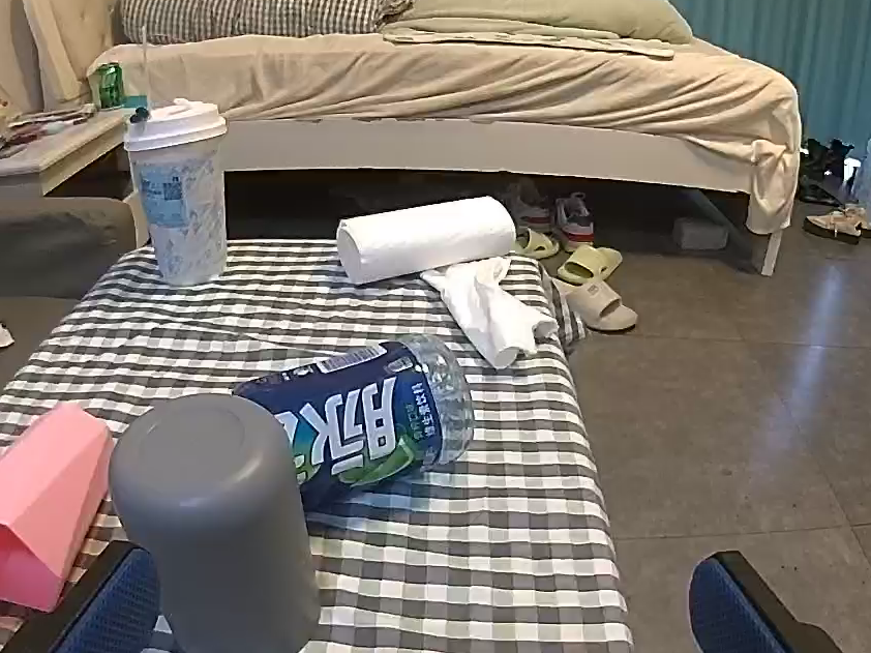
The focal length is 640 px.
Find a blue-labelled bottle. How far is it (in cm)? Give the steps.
Pixel: (373, 414)
Endpoints: (340, 354), (382, 483)
Size in the image = √((382 − 340)² + (483 − 354)²) = 136 px
Actual size ≈ 6.7 cm
Distance from the camera = focal length × actual size / size in the image = 640 × 6.7 / 136 = 31.5 cm
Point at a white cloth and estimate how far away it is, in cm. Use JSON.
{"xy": [500, 326], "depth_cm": 42.4}
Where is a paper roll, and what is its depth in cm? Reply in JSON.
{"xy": [402, 241], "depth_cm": 50.6}
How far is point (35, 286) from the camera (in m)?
0.919
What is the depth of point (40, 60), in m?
1.388
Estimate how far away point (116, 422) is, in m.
0.366
